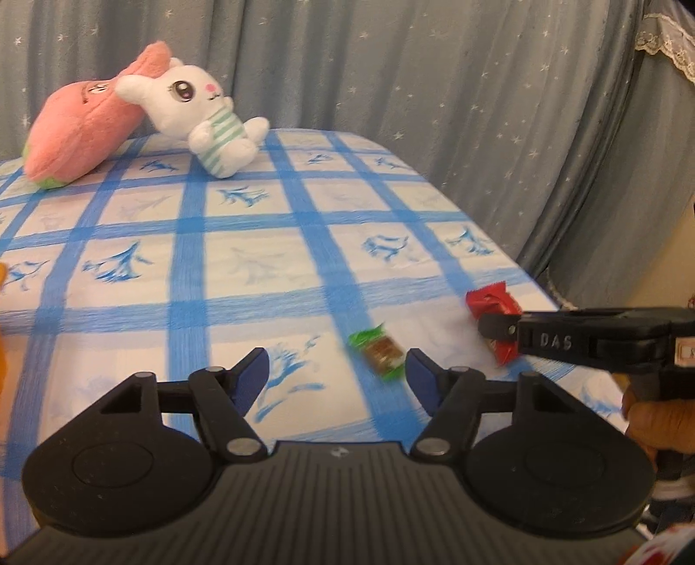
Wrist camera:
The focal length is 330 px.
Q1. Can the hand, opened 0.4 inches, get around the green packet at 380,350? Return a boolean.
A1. false

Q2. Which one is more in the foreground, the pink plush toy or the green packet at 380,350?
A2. It looks like the green packet is nearer.

